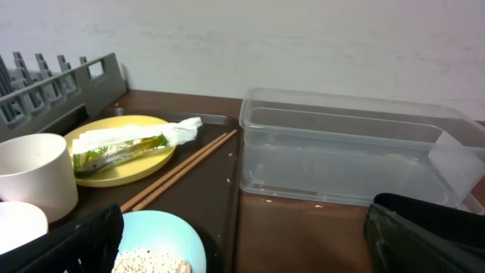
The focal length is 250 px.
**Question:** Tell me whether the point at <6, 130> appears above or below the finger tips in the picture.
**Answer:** Above

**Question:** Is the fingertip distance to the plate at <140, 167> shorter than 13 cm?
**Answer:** No

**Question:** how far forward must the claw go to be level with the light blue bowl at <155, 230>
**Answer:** 11.0 cm

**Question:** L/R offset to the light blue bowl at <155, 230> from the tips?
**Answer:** 8.5 cm left

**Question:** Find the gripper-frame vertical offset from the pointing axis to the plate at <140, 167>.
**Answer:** 12.4 cm down

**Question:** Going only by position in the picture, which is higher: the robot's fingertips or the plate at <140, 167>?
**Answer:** The plate at <140, 167>

